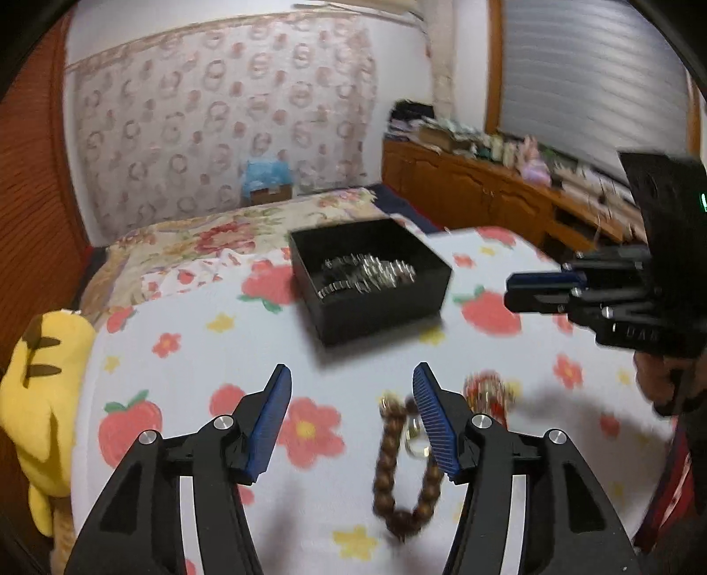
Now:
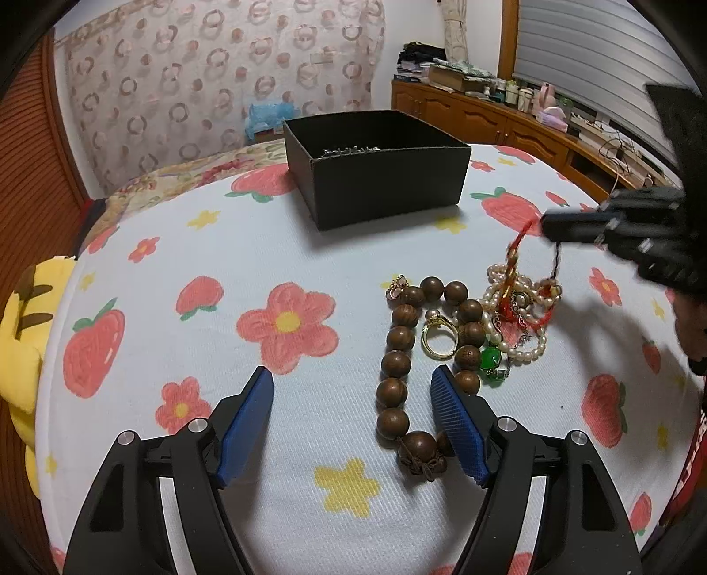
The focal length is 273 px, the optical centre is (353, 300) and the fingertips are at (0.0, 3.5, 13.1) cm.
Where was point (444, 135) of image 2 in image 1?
[429, 252]
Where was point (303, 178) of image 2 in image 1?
[309, 294]
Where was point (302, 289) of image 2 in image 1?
[315, 403]
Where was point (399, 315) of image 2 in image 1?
[388, 427]
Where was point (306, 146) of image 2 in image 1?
[309, 266]
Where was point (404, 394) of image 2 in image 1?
[392, 483]
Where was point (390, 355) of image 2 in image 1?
[382, 457]
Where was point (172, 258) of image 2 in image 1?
[198, 361]
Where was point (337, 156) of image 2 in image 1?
[341, 288]
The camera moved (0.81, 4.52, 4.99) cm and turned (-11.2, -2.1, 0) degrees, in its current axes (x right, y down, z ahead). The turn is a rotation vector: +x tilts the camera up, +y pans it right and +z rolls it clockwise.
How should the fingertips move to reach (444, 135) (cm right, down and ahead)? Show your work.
In image 1: (429, 252)
Lens distortion: too large to triangulate
Estimated depth: about 19.8 cm
Right of the camera: about 8.0 cm
Down from the camera: about -14.5 cm
Offset = (right, down, depth) - fingertips = (8.0, -14.5, 19.8) - (0.0, 3.5, 13.1) = (8.0, -18.0, 6.7) cm
Between the fingers? no
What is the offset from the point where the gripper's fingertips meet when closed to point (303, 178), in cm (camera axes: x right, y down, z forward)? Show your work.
In image 1: (309, 294)
Lens distortion: too large to triangulate
Estimated depth: about 19.1 cm
Right of the camera: about -3.8 cm
Down from the camera: about -9.3 cm
Offset = (right, down, depth) - fingertips = (-3.8, -9.3, 19.1) - (0.0, 3.5, 13.1) = (-3.8, -12.8, 6.0) cm
Between the fingers? no
